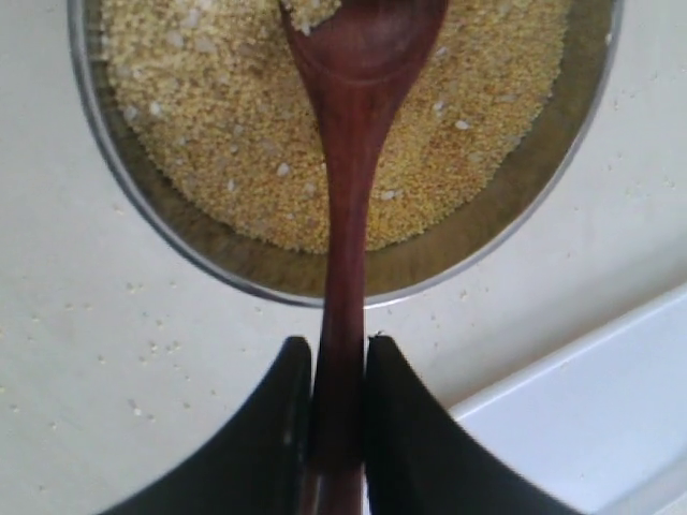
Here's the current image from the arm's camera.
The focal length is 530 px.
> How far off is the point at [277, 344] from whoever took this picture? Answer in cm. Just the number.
22.2
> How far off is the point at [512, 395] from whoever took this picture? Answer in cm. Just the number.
29.1
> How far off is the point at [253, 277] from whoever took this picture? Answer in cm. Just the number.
13.7
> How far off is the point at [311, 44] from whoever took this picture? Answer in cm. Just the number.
11.2
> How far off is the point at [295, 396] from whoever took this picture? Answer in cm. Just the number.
9.0
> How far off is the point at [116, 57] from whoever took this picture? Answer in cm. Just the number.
11.8
